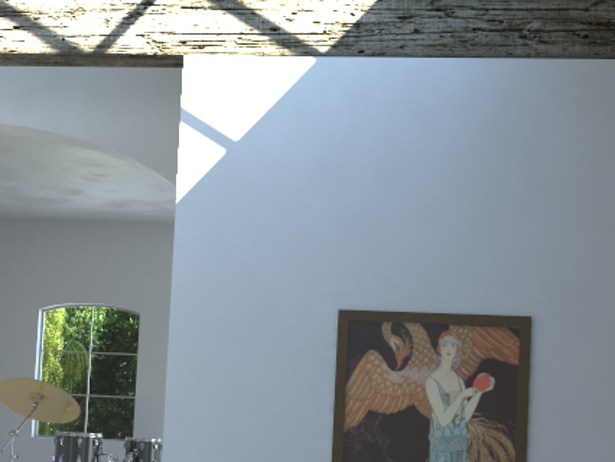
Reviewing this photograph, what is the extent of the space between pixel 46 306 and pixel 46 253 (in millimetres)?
498

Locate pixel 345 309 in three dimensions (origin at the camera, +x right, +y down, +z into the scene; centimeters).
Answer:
(15, 31, 498)

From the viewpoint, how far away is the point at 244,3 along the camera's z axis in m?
5.24

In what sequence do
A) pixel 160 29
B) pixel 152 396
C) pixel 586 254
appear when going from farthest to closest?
pixel 152 396 > pixel 160 29 > pixel 586 254

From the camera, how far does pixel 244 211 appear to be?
16.7 feet

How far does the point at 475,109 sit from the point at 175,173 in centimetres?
193

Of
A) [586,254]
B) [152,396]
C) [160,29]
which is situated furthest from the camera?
[152,396]

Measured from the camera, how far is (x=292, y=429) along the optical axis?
4928mm

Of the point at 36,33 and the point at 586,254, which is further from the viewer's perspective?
the point at 36,33

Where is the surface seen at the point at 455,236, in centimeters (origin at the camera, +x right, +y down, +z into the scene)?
(57, 2, 498)

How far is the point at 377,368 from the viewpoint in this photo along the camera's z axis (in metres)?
4.93

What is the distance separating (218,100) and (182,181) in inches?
13.9

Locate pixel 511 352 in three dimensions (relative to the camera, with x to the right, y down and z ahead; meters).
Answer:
(0.78, 0.47, 4.89)

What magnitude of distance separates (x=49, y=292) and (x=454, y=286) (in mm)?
7423

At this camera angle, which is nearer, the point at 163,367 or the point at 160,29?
the point at 160,29

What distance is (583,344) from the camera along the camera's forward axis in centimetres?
487

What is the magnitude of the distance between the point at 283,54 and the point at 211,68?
0.96 ft

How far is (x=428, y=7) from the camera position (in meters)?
5.16

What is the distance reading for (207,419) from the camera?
4.97 metres

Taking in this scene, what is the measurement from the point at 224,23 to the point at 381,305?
1306 mm

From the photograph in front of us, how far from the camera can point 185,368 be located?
16.4ft

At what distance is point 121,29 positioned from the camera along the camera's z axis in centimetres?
528

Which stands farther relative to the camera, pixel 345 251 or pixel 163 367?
pixel 163 367
